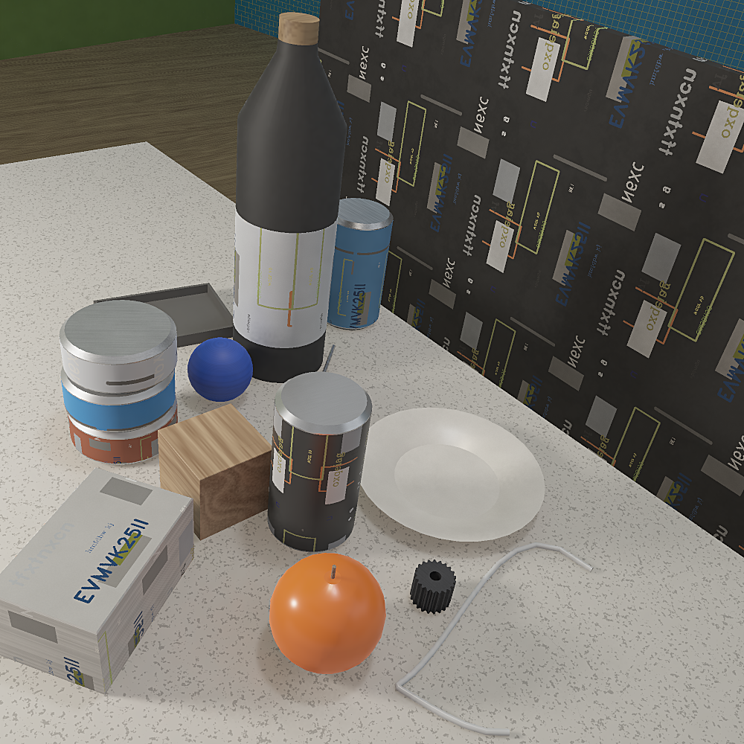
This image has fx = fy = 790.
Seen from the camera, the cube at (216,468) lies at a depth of 55.1 centimeters.
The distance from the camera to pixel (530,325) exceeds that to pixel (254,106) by 53.2 centimeters.
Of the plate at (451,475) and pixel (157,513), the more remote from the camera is the plate at (451,475).
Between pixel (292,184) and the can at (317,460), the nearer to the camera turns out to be the can at (317,460).
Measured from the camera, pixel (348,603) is 46.9 centimeters away.
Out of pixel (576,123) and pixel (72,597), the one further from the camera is pixel (576,123).
